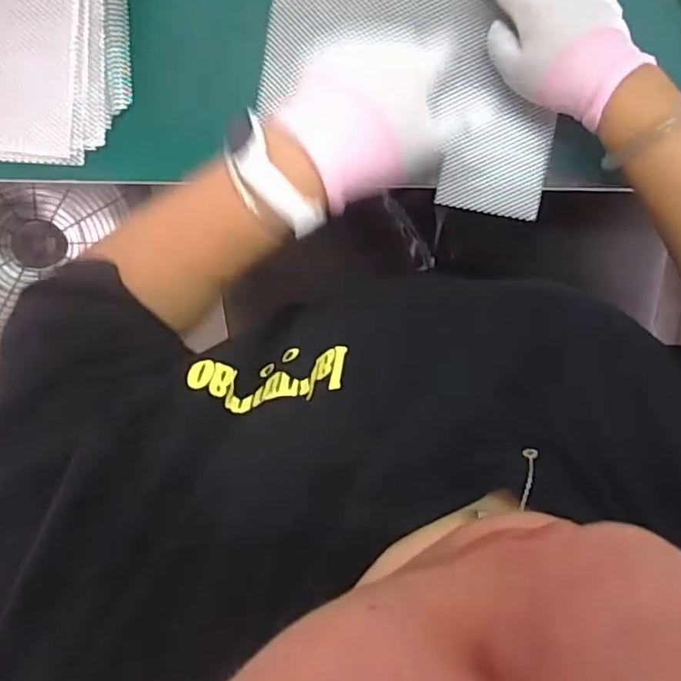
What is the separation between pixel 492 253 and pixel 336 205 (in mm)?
366

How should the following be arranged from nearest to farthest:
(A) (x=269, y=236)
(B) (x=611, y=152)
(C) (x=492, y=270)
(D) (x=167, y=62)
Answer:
1. (A) (x=269, y=236)
2. (B) (x=611, y=152)
3. (D) (x=167, y=62)
4. (C) (x=492, y=270)

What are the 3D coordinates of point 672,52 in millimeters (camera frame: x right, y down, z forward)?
(277, -240, 445)

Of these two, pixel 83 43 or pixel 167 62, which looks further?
pixel 167 62

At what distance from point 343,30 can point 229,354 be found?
0.309 m

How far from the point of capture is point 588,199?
0.566 meters

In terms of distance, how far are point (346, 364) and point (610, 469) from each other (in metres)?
0.138

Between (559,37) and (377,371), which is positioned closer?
(377,371)

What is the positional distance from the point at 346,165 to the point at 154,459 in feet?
0.621

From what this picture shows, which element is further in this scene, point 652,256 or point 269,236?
point 652,256

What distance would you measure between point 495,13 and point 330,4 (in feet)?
0.447

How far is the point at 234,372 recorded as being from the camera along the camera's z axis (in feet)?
1.083

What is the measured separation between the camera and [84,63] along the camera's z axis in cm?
45.3

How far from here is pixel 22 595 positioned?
0.769 feet

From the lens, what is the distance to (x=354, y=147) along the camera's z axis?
1.097ft

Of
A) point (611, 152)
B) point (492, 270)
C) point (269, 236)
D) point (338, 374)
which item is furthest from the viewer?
point (492, 270)

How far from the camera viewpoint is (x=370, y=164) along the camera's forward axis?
0.342 m

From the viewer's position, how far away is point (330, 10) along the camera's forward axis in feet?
1.540

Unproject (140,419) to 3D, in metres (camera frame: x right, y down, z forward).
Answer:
(-0.091, 0.035, 0.285)

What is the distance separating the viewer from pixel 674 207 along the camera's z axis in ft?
1.214

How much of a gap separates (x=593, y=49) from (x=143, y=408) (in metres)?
0.366

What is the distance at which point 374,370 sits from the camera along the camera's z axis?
315 millimetres

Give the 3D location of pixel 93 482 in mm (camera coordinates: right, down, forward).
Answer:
(-102, 58, 261)
